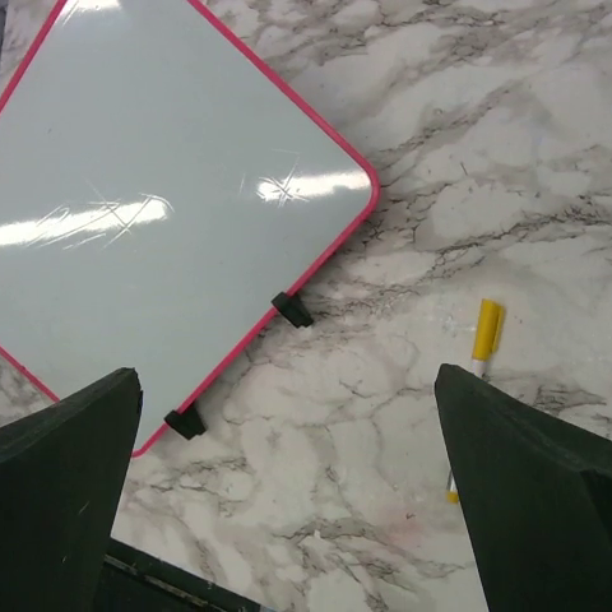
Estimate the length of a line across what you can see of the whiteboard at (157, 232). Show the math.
Real span ~ 28.0 cm
Endpoints: (5, 90), (261, 330)
Span in pixels = sqrt((261 - 5)**2 + (330 - 90)**2) = 351 px
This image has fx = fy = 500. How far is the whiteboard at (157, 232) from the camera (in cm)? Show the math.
Distance = focal length * real span / span in pixels = 500 * 28.0 / 351 = 39.9 cm
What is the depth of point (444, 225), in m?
0.373
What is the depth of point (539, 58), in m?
0.348
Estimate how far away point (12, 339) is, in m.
0.455
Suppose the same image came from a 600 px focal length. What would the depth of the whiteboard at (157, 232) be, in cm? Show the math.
Distance = focal length * real span / span in pixels = 600 * 28.0 / 351 = 47.9 cm
